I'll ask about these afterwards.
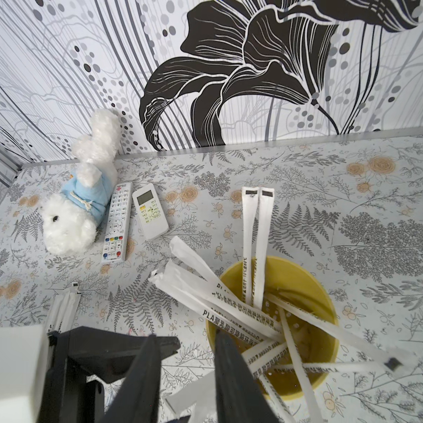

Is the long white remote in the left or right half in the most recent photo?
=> left
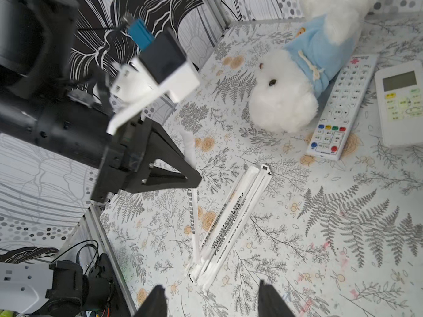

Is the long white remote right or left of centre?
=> right
